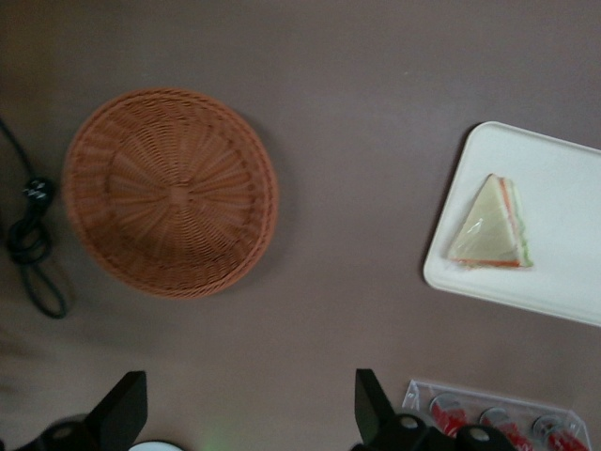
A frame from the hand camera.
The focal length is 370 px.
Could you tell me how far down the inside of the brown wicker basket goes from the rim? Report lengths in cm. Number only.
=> 5
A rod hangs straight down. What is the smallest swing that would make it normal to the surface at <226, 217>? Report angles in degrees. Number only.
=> 5
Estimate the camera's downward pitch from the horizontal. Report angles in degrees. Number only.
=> 78
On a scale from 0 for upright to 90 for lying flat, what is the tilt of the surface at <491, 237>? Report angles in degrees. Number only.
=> 90
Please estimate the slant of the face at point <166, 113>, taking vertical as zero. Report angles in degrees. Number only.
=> 55
